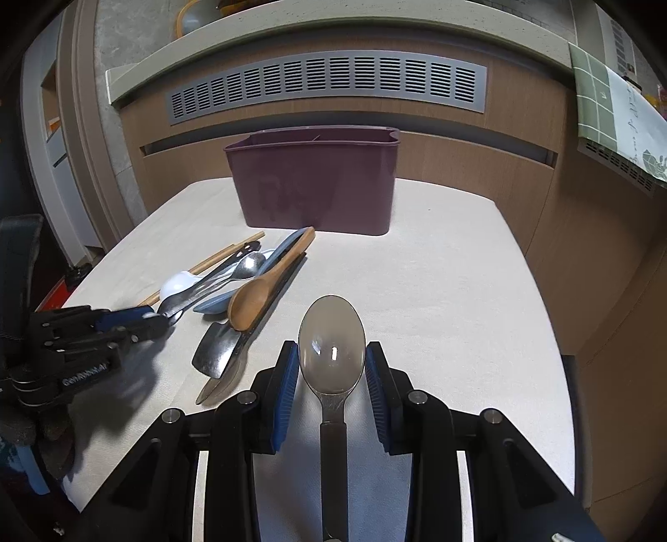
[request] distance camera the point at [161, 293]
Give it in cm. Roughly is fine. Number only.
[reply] 21
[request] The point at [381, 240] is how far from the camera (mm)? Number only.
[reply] 266
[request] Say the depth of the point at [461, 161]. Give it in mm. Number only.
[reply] 333
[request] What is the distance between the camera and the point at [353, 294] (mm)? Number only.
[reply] 211
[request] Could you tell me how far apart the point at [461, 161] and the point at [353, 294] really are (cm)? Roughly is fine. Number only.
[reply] 30
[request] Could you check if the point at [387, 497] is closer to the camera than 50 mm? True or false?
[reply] false
